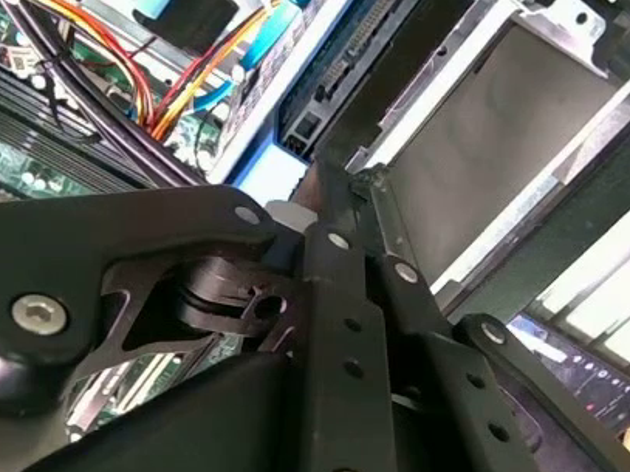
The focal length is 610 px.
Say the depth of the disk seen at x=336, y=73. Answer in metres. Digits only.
0.182
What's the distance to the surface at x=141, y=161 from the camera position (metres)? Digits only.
0.266
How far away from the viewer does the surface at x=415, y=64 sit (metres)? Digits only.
0.180
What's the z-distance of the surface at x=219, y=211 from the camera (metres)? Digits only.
0.111
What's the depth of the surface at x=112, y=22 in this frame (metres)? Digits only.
0.316
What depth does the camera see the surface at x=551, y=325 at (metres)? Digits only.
0.418
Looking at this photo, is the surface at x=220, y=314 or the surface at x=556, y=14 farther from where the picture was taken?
surface at x=556, y=14
